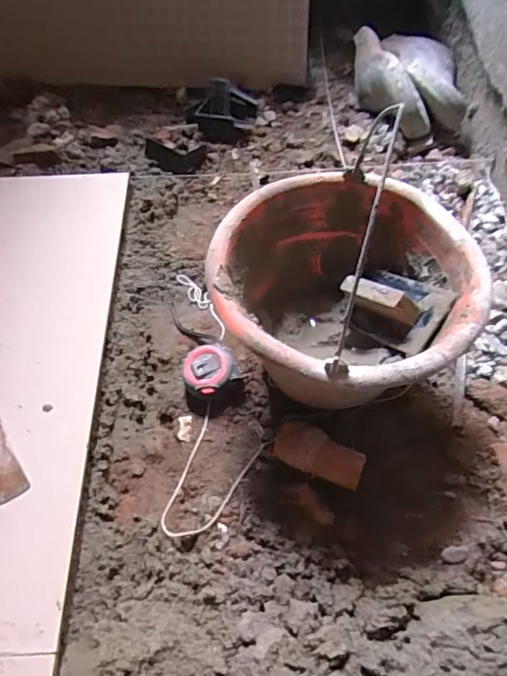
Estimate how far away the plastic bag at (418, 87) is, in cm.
84.6
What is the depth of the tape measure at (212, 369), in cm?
59.5
